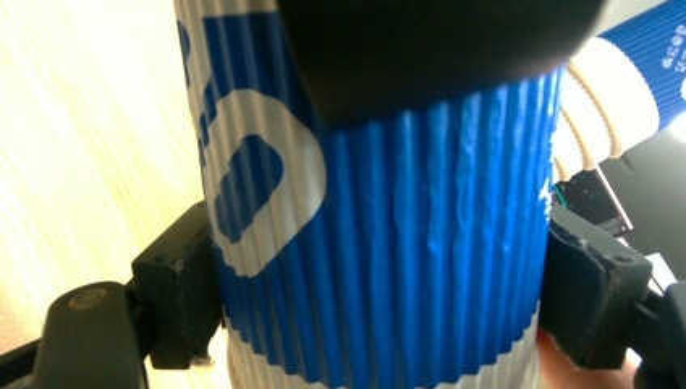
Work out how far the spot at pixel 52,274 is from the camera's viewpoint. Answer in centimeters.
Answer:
12.8 centimeters
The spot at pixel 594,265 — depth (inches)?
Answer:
2.6 inches
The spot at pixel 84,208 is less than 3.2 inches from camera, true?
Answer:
No
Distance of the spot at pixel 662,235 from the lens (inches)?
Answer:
117.3 inches
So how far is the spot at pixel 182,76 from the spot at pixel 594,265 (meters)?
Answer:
0.265 meters
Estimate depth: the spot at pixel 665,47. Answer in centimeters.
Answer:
19.0 centimeters
